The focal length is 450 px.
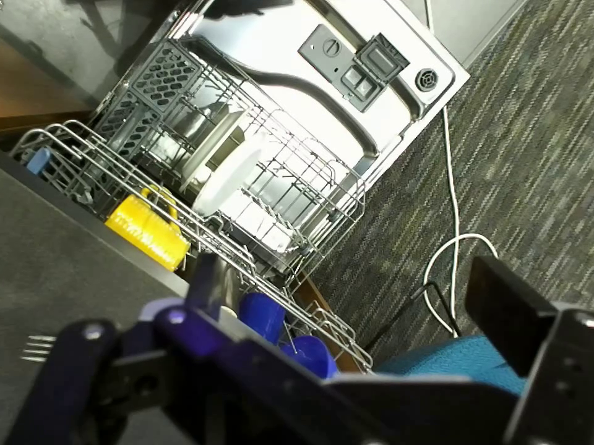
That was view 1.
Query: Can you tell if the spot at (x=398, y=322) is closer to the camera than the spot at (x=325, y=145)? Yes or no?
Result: no
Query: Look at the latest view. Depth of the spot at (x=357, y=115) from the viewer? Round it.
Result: 1.03 meters
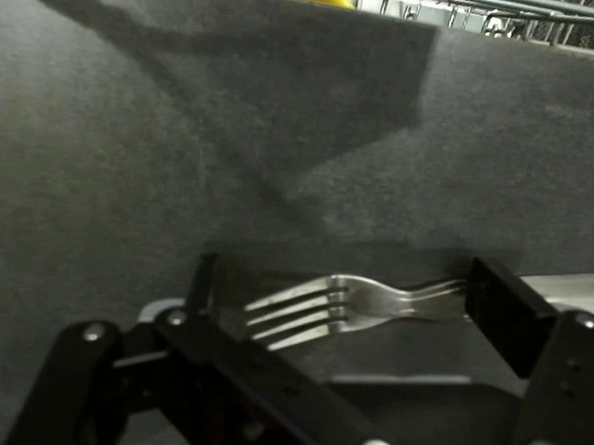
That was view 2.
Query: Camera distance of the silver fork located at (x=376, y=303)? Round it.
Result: 0.17 meters
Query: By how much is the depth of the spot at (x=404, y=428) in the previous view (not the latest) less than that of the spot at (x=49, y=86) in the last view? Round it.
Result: 0.05 meters
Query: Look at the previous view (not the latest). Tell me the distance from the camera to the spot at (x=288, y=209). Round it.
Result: 1.04 meters
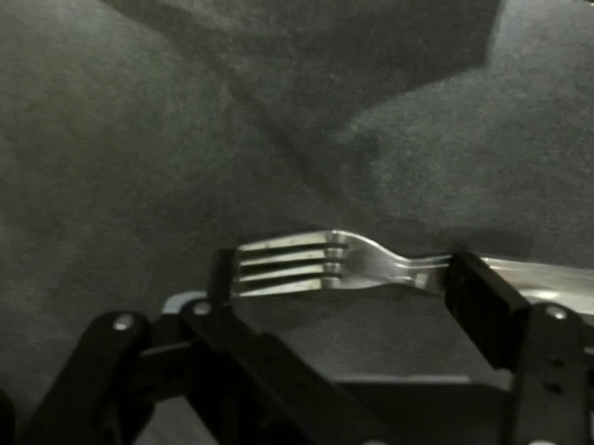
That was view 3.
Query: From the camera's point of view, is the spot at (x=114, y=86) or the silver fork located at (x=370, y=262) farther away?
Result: the silver fork located at (x=370, y=262)
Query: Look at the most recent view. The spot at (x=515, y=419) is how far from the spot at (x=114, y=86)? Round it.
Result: 0.14 meters
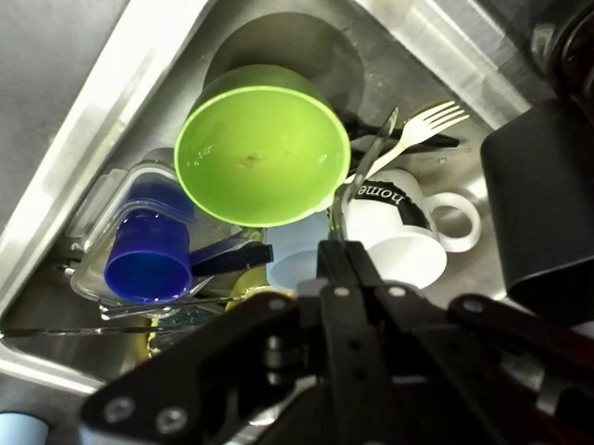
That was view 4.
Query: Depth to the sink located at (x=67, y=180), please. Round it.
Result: 0.31 meters
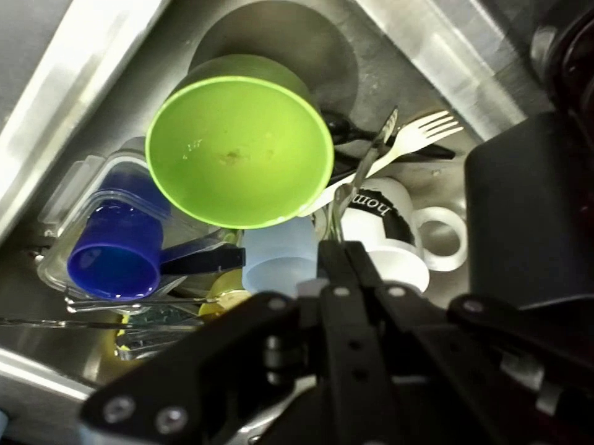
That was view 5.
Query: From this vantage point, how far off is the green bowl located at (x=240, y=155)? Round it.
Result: 0.40 meters
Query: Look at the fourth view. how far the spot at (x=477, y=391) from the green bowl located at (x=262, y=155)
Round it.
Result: 0.35 meters
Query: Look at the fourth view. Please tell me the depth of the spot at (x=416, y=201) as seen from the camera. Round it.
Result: 0.45 meters
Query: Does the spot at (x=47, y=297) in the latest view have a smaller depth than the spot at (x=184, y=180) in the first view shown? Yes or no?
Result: yes
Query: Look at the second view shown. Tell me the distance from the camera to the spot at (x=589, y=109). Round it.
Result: 0.15 meters
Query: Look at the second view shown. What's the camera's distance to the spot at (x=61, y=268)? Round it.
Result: 0.16 meters
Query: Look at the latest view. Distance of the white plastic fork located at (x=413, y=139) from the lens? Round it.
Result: 0.43 meters
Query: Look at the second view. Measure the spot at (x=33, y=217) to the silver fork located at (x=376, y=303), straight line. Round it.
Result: 0.13 meters
